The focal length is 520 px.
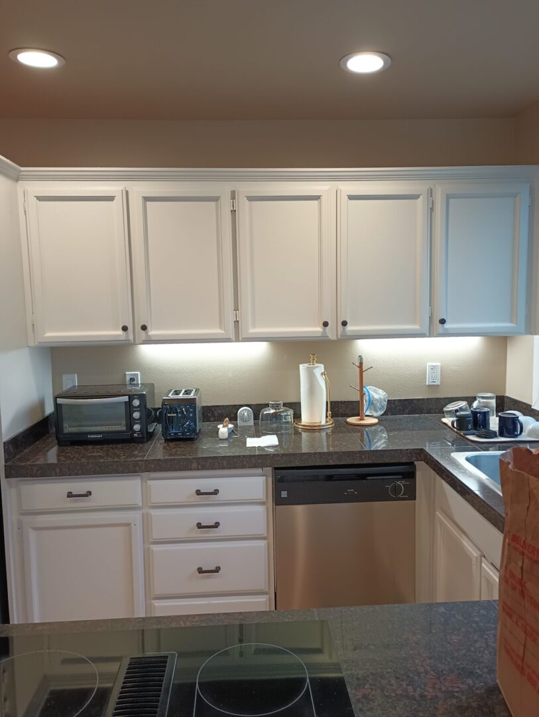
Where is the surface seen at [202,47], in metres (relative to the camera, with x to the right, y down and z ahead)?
(-0.24, -1.10, 1.84)

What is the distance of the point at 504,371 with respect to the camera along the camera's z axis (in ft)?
9.40

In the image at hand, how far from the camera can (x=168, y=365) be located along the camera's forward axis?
9.07 feet

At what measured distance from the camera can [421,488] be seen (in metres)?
2.23

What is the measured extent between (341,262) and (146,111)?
1181 millimetres

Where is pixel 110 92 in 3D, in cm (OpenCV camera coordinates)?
(-69, -115, 224)

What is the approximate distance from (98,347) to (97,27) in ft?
4.91

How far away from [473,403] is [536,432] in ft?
1.77

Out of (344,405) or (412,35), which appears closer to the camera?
(412,35)

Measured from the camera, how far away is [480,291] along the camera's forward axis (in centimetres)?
253

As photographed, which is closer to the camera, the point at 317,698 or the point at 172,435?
the point at 317,698

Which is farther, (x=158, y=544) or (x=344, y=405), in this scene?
(x=344, y=405)

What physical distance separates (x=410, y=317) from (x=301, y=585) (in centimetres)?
134

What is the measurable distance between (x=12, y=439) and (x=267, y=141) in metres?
1.87

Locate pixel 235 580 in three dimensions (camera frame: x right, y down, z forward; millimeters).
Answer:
(-148, 949, 2221)

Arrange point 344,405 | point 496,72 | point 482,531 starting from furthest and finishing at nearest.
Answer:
point 344,405 > point 496,72 > point 482,531

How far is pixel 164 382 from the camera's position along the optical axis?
278 centimetres

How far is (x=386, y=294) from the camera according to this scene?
2521mm

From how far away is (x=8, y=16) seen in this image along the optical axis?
1.61 meters

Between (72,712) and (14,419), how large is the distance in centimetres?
172

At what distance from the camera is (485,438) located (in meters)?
2.31

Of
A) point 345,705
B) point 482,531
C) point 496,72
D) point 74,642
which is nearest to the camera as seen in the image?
point 345,705

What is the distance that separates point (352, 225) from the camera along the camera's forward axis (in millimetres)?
2477
